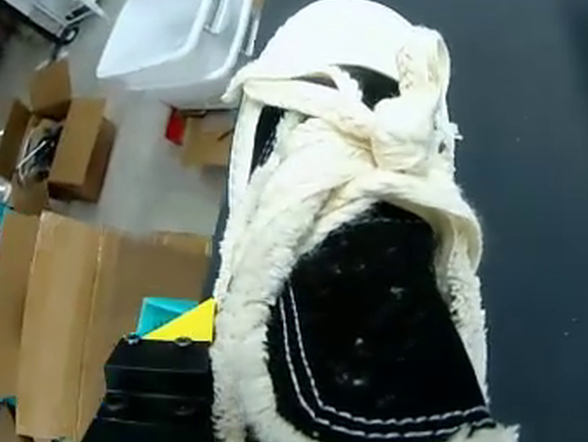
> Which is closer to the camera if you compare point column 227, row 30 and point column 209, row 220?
Point column 227, row 30
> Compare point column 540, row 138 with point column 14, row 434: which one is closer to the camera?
Point column 540, row 138
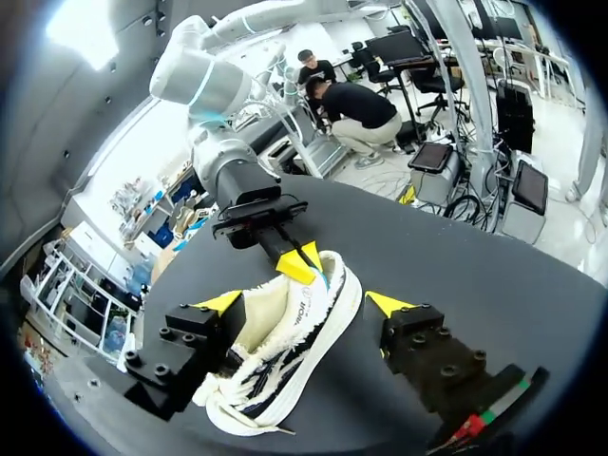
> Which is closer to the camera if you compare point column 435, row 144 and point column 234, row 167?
Point column 234, row 167
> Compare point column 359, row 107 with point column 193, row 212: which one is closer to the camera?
Point column 193, row 212
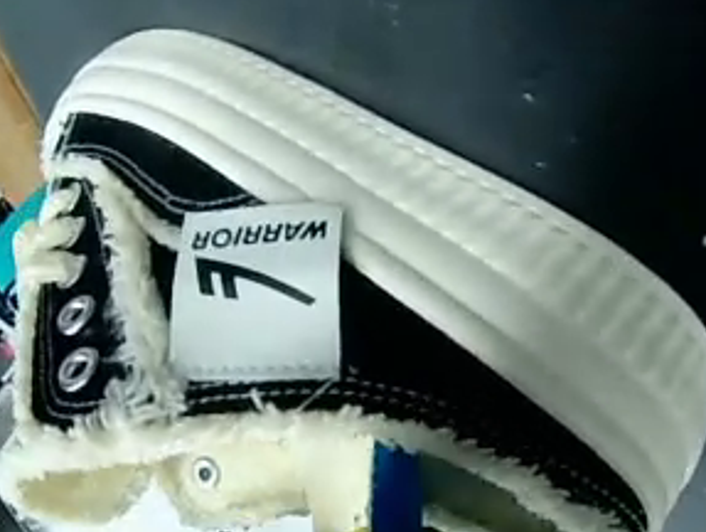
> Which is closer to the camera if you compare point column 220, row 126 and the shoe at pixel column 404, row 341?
The shoe at pixel column 404, row 341
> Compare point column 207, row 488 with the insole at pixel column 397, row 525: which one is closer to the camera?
The insole at pixel column 397, row 525
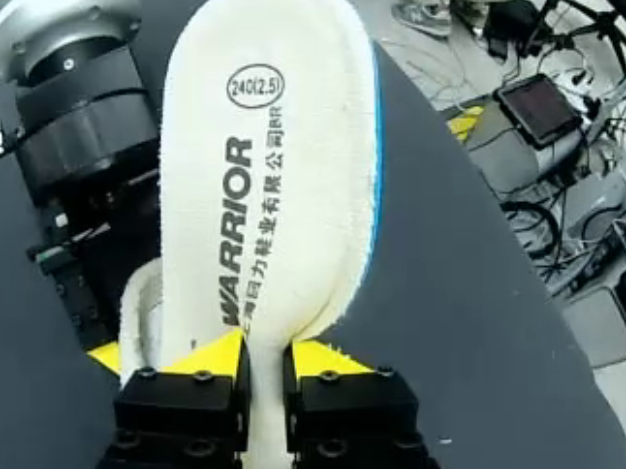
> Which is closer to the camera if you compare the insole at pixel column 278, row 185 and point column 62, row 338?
The insole at pixel column 278, row 185
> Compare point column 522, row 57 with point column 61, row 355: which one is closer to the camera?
Point column 61, row 355
